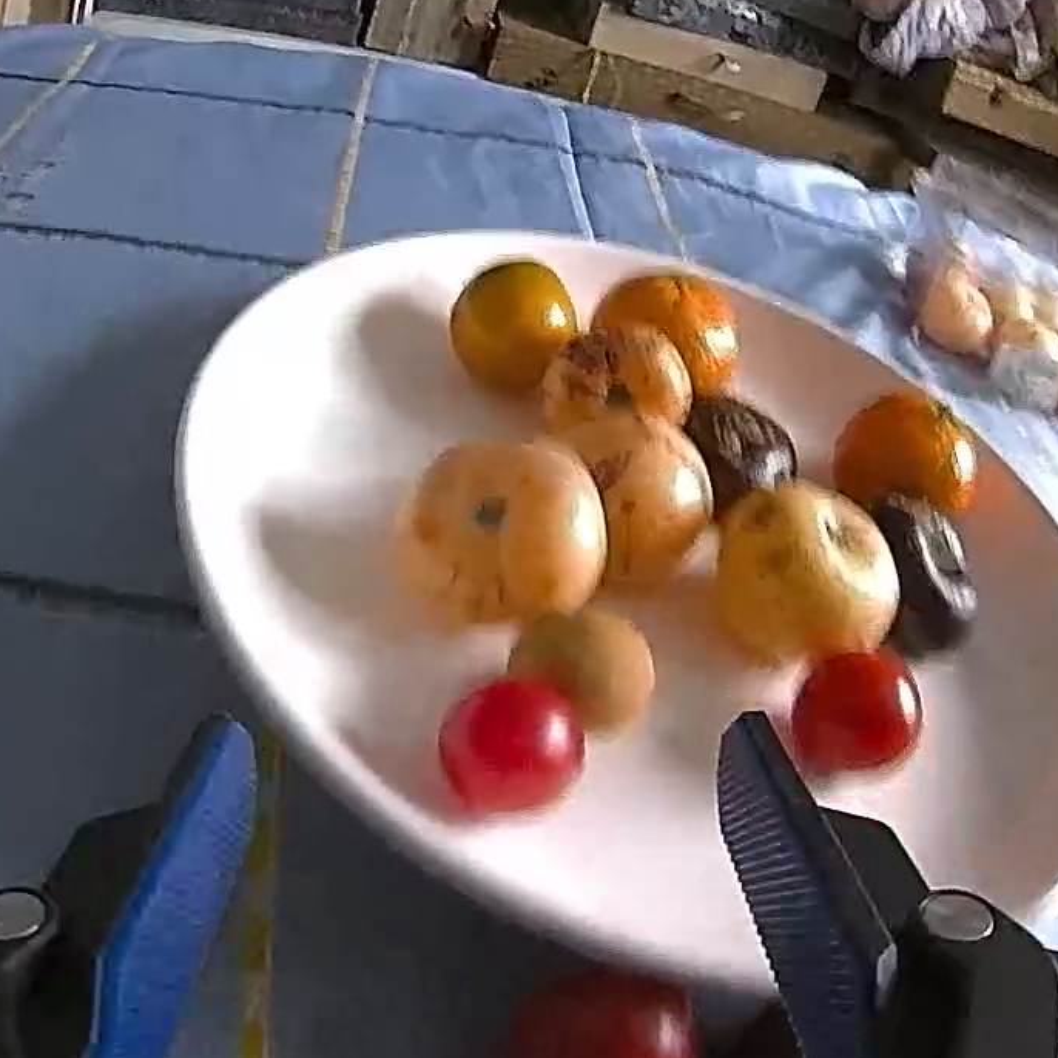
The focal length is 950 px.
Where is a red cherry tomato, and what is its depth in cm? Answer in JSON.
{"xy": [514, 744], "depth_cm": 16.3}
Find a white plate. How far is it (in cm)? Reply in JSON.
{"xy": [333, 389], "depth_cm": 25.5}
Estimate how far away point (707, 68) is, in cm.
119.4
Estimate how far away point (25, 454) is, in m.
0.227
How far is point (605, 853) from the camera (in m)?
0.176
